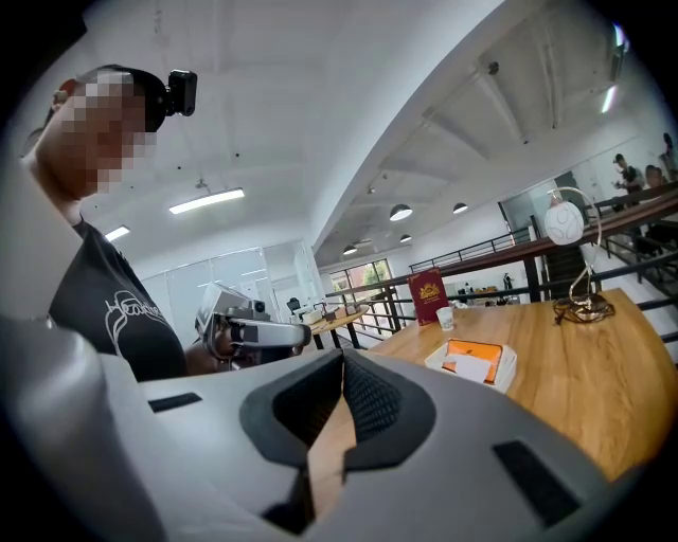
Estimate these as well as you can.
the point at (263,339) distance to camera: 17 centimeters
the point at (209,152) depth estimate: 193 centimeters
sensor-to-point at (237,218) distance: 323 centimeters
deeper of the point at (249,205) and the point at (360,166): The point at (249,205)
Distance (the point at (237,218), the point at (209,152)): 155 centimeters
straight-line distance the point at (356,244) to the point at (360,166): 464 centimeters
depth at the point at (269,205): 355 centimeters
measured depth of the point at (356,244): 613 centimeters
